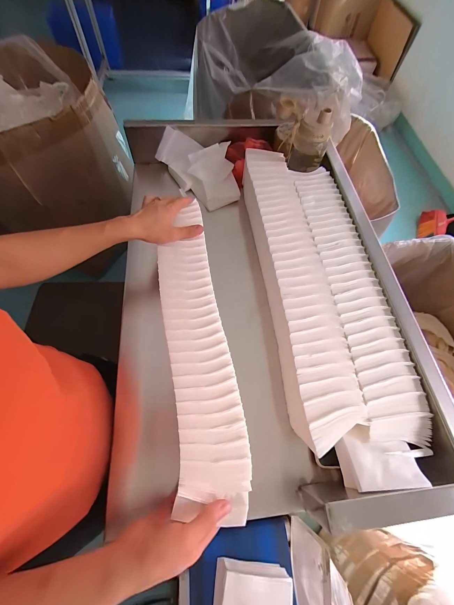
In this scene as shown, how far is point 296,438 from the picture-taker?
429 mm

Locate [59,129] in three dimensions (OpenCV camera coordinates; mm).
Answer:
(-648, -671, 968)

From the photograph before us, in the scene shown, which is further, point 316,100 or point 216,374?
point 316,100

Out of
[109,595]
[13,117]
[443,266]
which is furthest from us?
[13,117]

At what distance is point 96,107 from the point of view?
1.078 m

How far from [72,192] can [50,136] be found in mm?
232

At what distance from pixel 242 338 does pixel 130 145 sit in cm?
61.1

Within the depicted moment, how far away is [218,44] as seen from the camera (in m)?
0.842

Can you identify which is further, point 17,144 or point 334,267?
point 17,144

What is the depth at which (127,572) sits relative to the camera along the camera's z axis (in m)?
0.260

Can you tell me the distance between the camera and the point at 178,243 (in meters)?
0.484

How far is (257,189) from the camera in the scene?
0.555m

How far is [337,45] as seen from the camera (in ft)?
2.538

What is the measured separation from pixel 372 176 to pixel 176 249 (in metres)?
1.214

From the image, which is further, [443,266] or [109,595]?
[443,266]

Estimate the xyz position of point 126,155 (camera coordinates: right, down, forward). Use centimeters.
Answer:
(-49.5, -72.0, 122.4)

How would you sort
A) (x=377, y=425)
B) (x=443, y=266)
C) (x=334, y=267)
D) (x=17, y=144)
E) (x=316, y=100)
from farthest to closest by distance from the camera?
(x=17, y=144) > (x=443, y=266) > (x=316, y=100) > (x=334, y=267) > (x=377, y=425)

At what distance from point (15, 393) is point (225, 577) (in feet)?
1.156

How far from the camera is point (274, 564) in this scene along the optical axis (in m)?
0.354

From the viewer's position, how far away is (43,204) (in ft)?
3.589

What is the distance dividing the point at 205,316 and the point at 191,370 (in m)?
0.092

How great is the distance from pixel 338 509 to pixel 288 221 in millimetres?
477

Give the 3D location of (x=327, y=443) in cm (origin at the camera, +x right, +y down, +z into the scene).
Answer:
(14.3, 20.0, 35.3)
